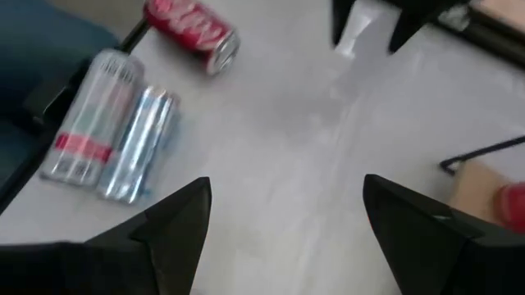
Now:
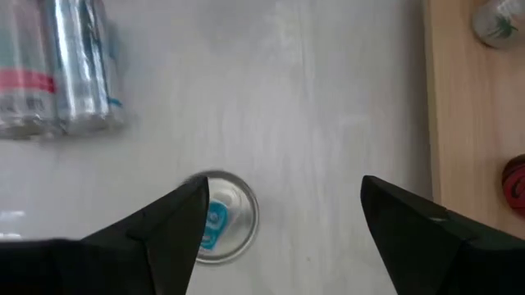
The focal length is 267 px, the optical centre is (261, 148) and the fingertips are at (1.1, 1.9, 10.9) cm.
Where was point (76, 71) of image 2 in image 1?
[128, 159]
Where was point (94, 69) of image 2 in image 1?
[143, 161]
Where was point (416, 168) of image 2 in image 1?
out of view
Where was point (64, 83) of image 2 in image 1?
[115, 166]
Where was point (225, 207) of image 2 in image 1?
out of view
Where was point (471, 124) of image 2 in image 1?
out of view
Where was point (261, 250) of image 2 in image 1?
out of view
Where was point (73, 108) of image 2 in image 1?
[110, 189]
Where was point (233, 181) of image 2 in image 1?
out of view
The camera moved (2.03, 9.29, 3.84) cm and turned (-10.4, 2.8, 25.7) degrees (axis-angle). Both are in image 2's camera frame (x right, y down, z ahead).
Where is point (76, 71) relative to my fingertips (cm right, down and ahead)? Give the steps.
Same point in image 1: (128, 159)
Lens distortion: small
With the camera's turn undone = (128, 159) rotated by (10.4, -2.8, -25.7) degrees = (121, 172)
Shift in y = 172 - 71 = 101 px
Pixels from centre = 172 - 148 = 24 px
Depth = (focal length * move down - pixels from centre * move ahead) / shift = (267 * 9.29 - 24 * 3.84) / 101 = (2480.43 - 92.16) / 101 = 2388.27 / 101 = 23.6 cm
Right of the camera: about -16.5 cm
Down from the camera: about -6.9 cm
From the fingertips = (right, down, depth) - fingertips = (-16.5, -6.9, 23.6) - (1.1, 1.9, 10.9) = (-17.6, -8.8, 12.7) cm
Is that point where the fingertips would close? no
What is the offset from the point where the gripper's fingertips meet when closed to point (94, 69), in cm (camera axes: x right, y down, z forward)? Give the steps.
Same point in image 1: (143, 161)
Lens distortion: small
With the camera's turn undone = (143, 161) rotated by (10.4, -2.8, -25.7) degrees = (136, 167)
Shift in y = 167 - 69 = 98 px
Pixels from centre = 167 - 148 = 19 px
Depth = (focal length * move down - pixels from centre * move ahead) / shift = (267 * 9.29 - 19 * 3.84) / 98 = (2480.43 - 72.96) / 98 = 2407.47 / 98 = 24.6 cm
Right of the camera: about -15.5 cm
Down from the camera: about -7.4 cm
From the fingertips = (right, down, depth) - fingertips = (-15.5, -7.4, 24.6) - (1.1, 1.9, 10.9) = (-16.6, -9.3, 13.7) cm
Is that point where the fingertips would close? no
